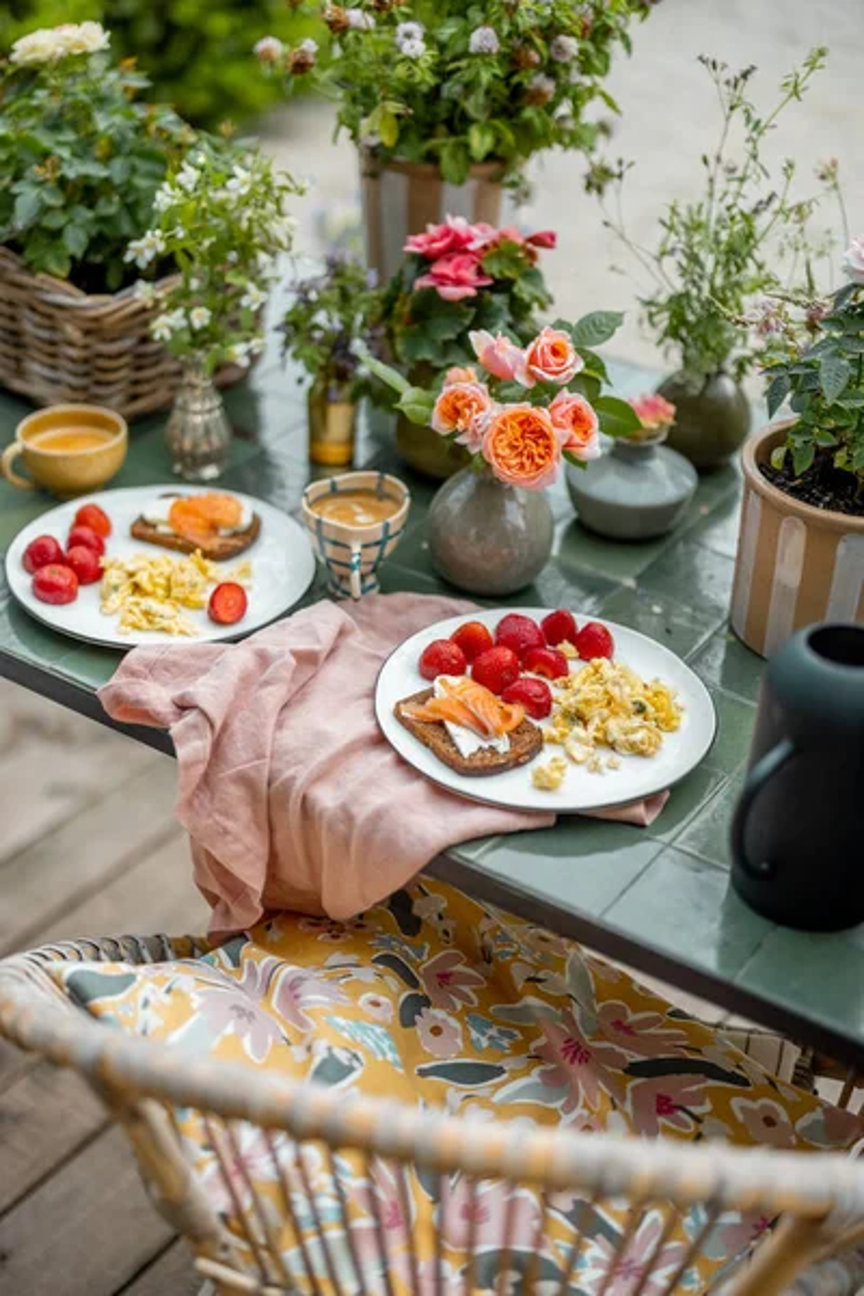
How much distance separates the camera from the terracotta flower pot seen at [420, 204]? 2.24 meters
Can you estimate how long the white plate with food seen at [545, 711] is? 0.27 meters
What's the real length of the toast slice seen at [478, 759], longest dimension? 0.11 meters
Please report the distance between the lens and the pink linen napkin seen at [303, 763]. 1.77 meters
What is the longest dimension of the terracotta flower pot seen at [420, 204]? 0.14 meters
Say how far the bouquet of roses seen at [523, 402] is from the toast slice seen at [478, 759]. 0.32 meters
Can you tell how far the white plate with food seen at [545, 711] is from the camera? 1.80 meters
